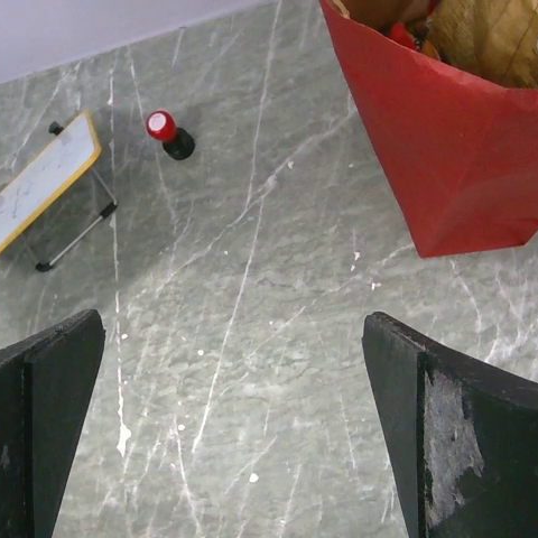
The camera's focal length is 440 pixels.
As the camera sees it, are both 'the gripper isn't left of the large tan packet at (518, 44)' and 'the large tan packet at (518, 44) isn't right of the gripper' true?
No
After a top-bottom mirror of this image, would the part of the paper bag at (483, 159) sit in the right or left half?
Right
